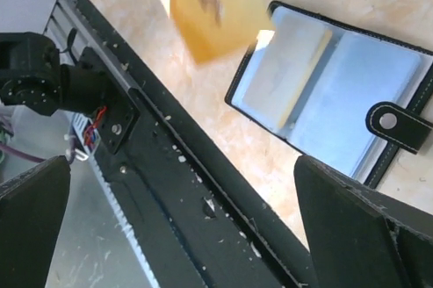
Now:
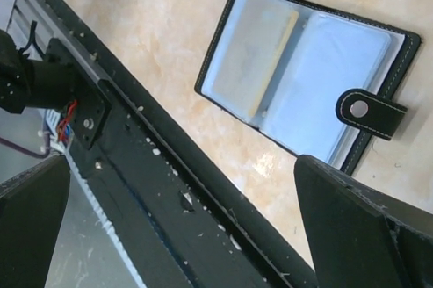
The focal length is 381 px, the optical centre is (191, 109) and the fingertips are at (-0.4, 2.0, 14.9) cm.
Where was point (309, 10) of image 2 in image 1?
[342, 30]
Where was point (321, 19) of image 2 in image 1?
[353, 39]
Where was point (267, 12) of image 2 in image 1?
[301, 30]
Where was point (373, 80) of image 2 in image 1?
[402, 96]
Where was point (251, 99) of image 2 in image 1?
[281, 111]
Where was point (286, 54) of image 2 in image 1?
[318, 70]
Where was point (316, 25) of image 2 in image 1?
[348, 44]
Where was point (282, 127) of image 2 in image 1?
[309, 139]
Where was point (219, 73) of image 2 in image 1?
[250, 85]
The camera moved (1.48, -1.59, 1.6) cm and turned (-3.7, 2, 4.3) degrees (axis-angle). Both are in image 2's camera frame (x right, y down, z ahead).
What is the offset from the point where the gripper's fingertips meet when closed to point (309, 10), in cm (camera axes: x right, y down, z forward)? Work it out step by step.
Match in image 1: (342, 30)
Lens distortion: small
Corrected for the turn = (342, 30) rotated by (3.7, -2, -4.3) degrees = (322, -6)
Disparity in y = -6 - 10 = -16 px
Pixels from centre = -6 - 109 = -115 px
Depth = (focal length * move down - pixels from centre * move ahead) / disparity = (381 * (-1.59) - (-115) * 1.6) / (-16) = (-605.79 - (-184)) / (-16) = -421.79 / (-16) = 26.4 cm
Right of the camera = (x - centre x) * depth / focal length = (309 - 191) * 26.4 / 381 = 8.2 cm
Down from the camera = (y - centre y) * depth / focal length = (10 - 109) * 26.4 / 381 = -6.9 cm
Offset = (right, down, depth) - fingertips = (8.2, -6.9, 26.4) - (-0.4, 2.0, 14.9) = (8.6, -8.9, 11.5) cm
Between the fingers? no
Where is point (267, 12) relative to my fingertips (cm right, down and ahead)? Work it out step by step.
Match in image 1: (301, 30)
Lens distortion: small
Corrected for the turn = (301, 30) rotated by (3.7, -2, -4.3) degrees = (281, -3)
Disparity in y = -3 - 12 = -15 px
Pixels from centre = -3 - 109 = -112 px
Depth = (focal length * move down - pixels from centre * move ahead) / disparity = (381 * (-1.59) - (-112) * 1.6) / (-15) = (-605.79 - (-179.2)) / (-15) = -426.59 / (-15) = 28.4 cm
Right of the camera = (x - centre x) * depth / focal length = (267 - 191) * 28.4 / 381 = 5.7 cm
Down from the camera = (y - centre y) * depth / focal length = (12 - 109) * 28.4 / 381 = -7.2 cm
Offset = (right, down, depth) - fingertips = (5.7, -7.2, 28.4) - (-0.4, 2.0, 14.9) = (6.1, -9.2, 13.5) cm
Between the fingers? no
